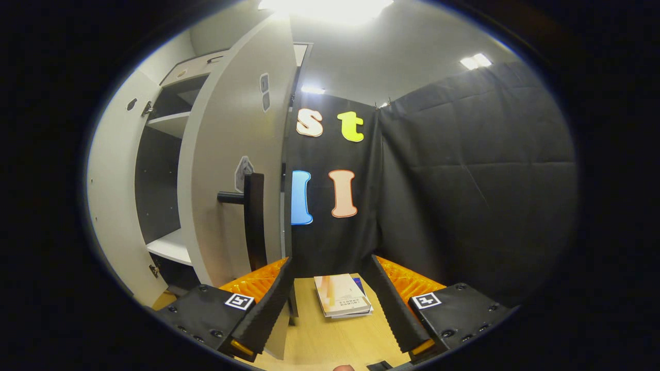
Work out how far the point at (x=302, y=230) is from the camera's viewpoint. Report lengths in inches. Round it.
33 in
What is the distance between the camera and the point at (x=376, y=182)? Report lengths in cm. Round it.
110 cm
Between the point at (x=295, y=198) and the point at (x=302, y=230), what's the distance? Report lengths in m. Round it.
0.21 m
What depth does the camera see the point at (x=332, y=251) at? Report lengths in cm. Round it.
93 cm
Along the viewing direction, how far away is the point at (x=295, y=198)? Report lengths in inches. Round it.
32 in
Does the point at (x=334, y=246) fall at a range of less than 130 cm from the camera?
yes
